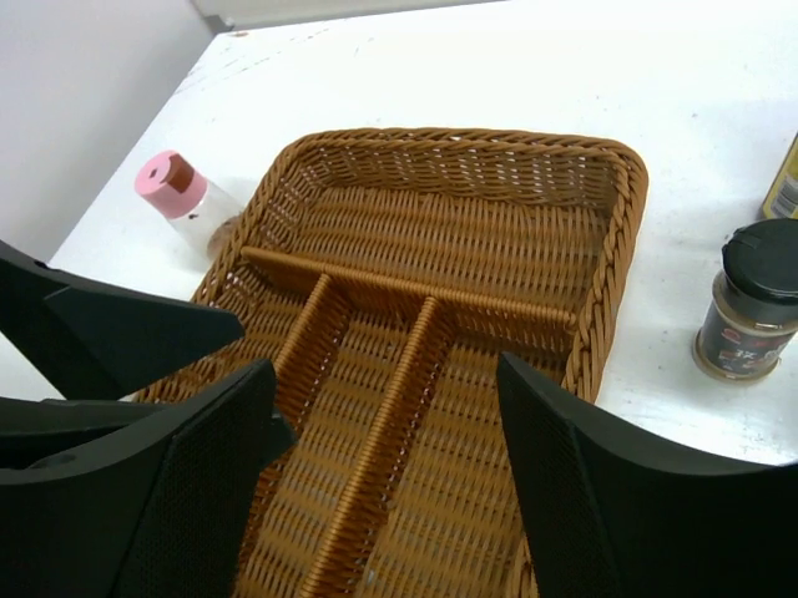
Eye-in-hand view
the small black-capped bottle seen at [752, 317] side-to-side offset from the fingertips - right 0.155 m
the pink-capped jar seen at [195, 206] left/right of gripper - left
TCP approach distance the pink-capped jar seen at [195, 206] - 0.244 m
